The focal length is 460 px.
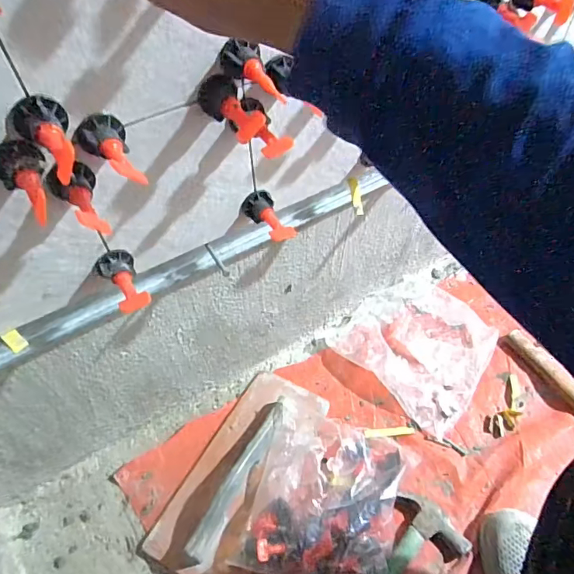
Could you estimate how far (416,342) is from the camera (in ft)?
2.69

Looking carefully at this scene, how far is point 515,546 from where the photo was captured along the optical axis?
597 millimetres

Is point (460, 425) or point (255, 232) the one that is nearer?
point (255, 232)

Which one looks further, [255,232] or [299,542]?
[299,542]

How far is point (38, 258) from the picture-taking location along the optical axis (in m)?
0.39

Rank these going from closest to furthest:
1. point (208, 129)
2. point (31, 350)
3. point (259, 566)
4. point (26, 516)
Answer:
1. point (208, 129)
2. point (31, 350)
3. point (259, 566)
4. point (26, 516)

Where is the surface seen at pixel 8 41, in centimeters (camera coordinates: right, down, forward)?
(-15.8, -14.0, 28.0)

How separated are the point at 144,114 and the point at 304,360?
1.828ft

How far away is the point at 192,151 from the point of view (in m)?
0.40

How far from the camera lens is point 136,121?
0.35 metres

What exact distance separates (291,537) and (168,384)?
27.5 cm

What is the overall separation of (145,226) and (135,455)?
1.485 ft

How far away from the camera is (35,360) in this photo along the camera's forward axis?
1.637 feet

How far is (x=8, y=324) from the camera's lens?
0.42 meters

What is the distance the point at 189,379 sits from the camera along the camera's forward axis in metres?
0.71

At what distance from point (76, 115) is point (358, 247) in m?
0.47

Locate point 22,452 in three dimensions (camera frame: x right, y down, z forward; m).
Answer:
(-0.333, 0.210, 0.601)

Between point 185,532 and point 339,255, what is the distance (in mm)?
458

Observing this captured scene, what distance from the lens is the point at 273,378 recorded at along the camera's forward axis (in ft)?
2.62

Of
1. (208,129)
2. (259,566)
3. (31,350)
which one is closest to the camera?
(208,129)

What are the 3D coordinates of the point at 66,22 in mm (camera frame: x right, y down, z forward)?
(-130, -156, 289)

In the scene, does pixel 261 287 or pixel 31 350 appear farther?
pixel 261 287

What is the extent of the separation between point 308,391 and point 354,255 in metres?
0.24
